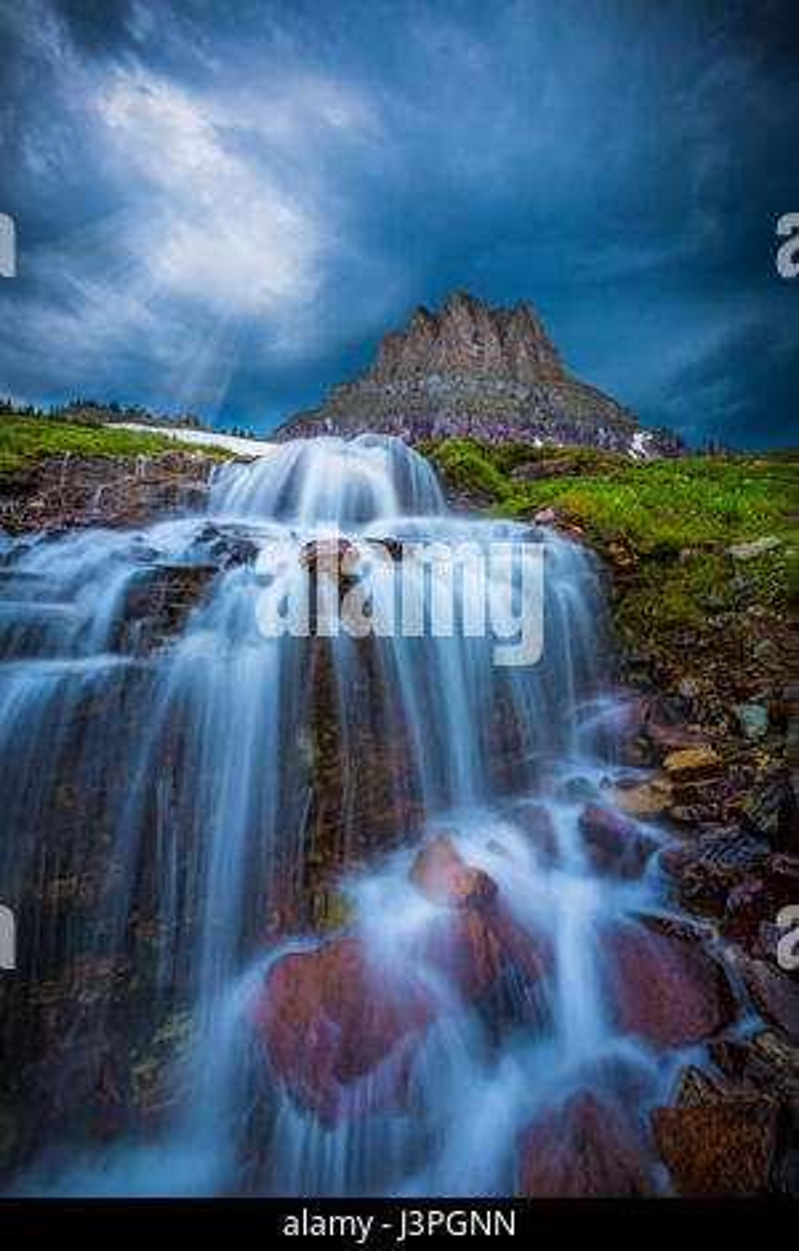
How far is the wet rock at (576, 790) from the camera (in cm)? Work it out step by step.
Edge pixels: (553, 790), (594, 790)
True span ≈ 39.9 cm
Apparent span = 594 - 553 = 41 px
Focal length ≈ 450 px
Depth = focal length · true span / apparent span = 450 · 39.9 / 41 = 437.9 cm
